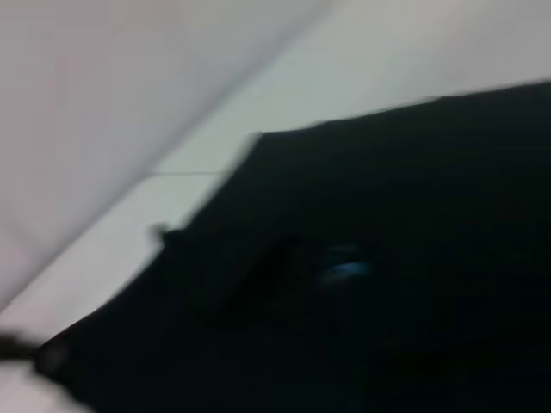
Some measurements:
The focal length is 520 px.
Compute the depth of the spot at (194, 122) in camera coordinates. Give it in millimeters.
920 mm

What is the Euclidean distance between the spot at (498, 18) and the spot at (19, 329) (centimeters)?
69.1 cm

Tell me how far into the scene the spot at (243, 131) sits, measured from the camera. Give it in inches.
30.0 in

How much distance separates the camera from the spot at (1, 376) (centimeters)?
60.2 cm

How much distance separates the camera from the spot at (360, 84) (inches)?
26.2 in

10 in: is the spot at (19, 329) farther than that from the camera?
Yes

